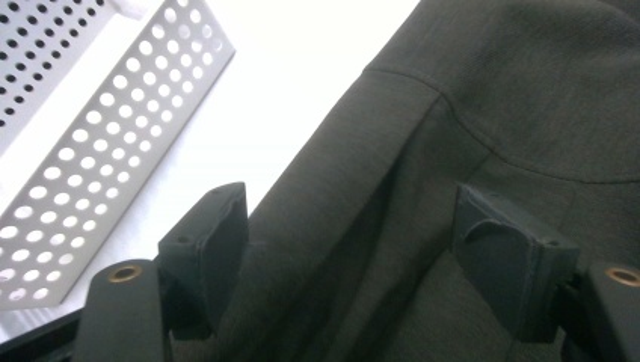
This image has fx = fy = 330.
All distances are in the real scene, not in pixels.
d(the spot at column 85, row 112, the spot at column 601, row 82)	32.7 centimeters
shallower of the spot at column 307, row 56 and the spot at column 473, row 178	The spot at column 473, row 178
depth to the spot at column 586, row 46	20.2 centimeters
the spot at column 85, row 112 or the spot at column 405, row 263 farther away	The spot at column 85, row 112
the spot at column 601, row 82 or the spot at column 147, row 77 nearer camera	The spot at column 601, row 82
